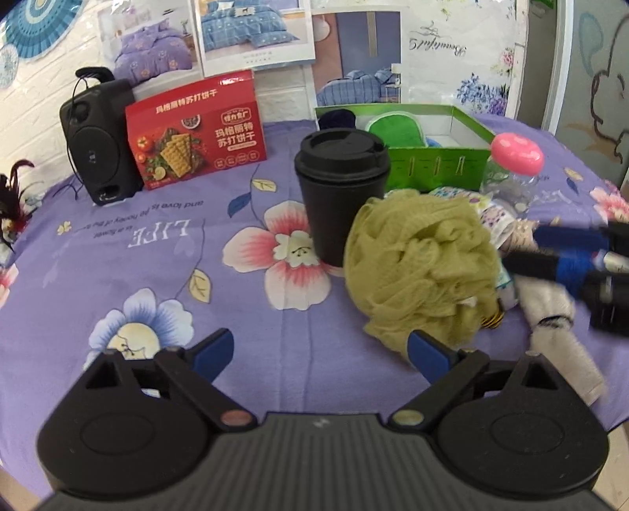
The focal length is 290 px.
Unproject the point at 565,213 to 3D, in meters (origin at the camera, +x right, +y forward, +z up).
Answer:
(0.387, 0.345, 0.076)

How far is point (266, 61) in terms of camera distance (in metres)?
0.429

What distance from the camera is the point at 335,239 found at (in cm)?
27.3

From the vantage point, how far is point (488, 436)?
4.8 cm

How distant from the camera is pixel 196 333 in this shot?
0.243m

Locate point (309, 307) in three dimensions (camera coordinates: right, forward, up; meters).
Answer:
(-0.013, 0.261, -0.042)

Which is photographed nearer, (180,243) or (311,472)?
(311,472)

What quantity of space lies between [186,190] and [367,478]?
468mm

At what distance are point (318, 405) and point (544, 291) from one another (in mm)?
223

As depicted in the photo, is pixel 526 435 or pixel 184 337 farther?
pixel 184 337

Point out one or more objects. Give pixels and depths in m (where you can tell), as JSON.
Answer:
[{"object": "olive mesh bath pouf", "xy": [421, 267]}, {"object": "green cloth", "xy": [393, 127], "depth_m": 0.451}, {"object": "purple floral cloth", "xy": [118, 275], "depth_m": 0.299}, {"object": "black lidded cup", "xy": [340, 196], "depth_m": 0.232}, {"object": "green box", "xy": [433, 165], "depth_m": 0.344}]

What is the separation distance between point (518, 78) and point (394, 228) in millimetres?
683

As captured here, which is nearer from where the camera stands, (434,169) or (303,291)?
(303,291)

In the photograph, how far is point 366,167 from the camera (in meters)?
0.222

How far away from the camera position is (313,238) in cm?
29.5

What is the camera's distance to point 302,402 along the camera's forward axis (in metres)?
0.198

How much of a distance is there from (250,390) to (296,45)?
1.723 ft

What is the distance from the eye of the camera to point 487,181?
11.43 inches
